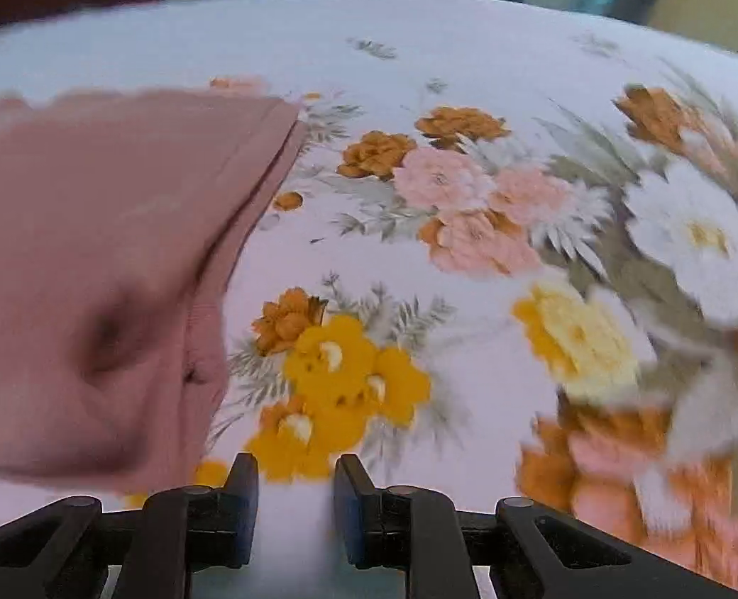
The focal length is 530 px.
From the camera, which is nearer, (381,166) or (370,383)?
(370,383)

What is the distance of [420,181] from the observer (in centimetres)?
26.5

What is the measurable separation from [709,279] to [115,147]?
33.5 cm

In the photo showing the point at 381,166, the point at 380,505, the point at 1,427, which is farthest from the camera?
the point at 381,166

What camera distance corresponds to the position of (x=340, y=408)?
6.93 inches

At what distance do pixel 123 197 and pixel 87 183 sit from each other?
3.1 cm

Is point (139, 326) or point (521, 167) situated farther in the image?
point (521, 167)

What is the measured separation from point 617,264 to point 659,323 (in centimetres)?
3.7

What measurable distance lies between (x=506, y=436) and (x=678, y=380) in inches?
3.37

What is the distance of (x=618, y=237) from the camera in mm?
247

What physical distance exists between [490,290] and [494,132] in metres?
0.14

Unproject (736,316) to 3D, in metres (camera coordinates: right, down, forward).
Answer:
(0.187, 0.004, 0.218)

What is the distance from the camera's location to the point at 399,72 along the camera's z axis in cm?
36.5

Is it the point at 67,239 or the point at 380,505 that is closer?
the point at 380,505

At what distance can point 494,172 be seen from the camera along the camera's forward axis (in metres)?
0.28

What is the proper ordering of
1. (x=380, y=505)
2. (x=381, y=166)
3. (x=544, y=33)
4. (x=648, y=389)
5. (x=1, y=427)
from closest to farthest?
(x=380, y=505) < (x=1, y=427) < (x=648, y=389) < (x=381, y=166) < (x=544, y=33)

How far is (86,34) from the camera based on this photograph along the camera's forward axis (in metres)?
0.47

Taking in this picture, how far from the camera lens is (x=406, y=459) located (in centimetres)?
16.3

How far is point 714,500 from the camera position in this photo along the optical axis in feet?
0.50

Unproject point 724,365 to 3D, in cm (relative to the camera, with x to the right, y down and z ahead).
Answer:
(16.1, 2.5, 19.6)

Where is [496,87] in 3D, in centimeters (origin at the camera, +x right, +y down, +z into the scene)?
(9.5, -15.3, 35.3)

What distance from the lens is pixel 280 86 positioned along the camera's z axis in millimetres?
344

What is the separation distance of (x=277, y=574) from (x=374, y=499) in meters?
0.06
